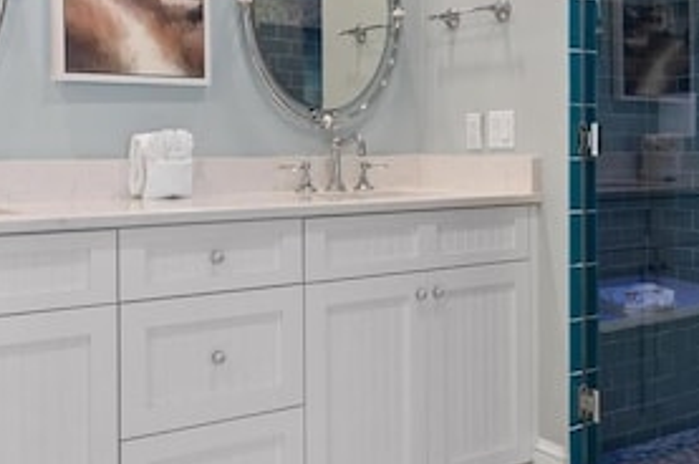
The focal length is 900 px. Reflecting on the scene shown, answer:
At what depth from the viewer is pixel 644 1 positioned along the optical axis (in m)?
2.66

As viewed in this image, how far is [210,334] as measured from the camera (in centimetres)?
215

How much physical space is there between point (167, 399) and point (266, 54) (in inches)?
46.3

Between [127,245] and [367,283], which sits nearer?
[127,245]

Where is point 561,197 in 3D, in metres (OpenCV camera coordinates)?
(0.64, -0.11, 2.67)

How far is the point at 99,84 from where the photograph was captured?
2526 millimetres

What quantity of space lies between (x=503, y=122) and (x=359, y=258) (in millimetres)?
762

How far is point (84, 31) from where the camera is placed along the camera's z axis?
2478 mm

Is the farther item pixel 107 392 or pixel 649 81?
pixel 649 81

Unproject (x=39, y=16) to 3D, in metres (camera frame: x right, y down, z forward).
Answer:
(-0.84, -0.59, 2.43)

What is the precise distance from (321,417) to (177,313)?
485 mm

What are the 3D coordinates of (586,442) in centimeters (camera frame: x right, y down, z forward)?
(71, 62, 275)

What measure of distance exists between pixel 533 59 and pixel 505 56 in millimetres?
118

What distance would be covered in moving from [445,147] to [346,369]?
1.00 m

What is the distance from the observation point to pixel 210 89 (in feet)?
8.94

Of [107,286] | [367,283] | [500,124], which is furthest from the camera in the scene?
[500,124]

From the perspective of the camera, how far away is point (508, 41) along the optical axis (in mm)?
2794

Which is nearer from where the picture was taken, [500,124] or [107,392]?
[107,392]

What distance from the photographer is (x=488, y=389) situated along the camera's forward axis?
268 cm

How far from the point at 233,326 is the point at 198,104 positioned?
815 millimetres

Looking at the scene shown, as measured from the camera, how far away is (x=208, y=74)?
2.70 metres

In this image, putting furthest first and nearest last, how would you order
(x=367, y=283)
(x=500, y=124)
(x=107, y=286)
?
(x=500, y=124) → (x=367, y=283) → (x=107, y=286)

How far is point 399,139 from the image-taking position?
3.11 meters
